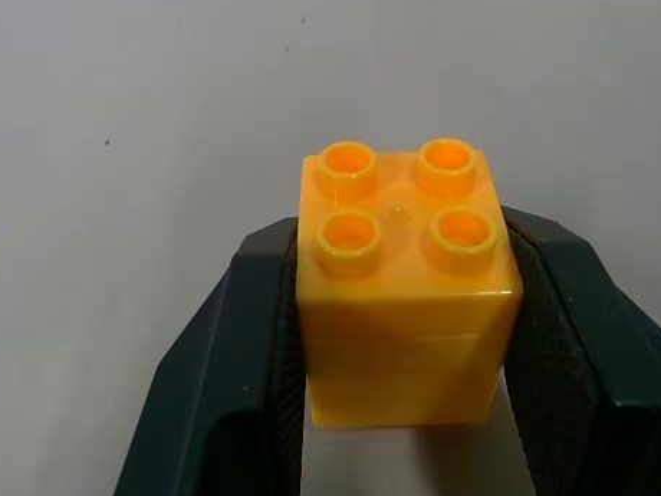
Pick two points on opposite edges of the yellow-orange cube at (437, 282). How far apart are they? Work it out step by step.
Real span ≈ 3.1 cm
Opposite edges: (296, 287), (520, 280)
Span in the image = √((520 − 296)² + (287 − 280)²) = 224 px
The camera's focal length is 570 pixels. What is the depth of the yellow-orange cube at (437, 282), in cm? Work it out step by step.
Depth = focal length × real span / span in the image = 570 × 3.1 / 224 = 7.9 cm
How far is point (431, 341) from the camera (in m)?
0.081
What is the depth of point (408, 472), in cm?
9.0
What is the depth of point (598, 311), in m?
0.065
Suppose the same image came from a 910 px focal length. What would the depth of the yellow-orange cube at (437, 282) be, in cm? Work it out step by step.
Depth = focal length × real span / span in the image = 910 × 3.1 / 224 = 12.6 cm
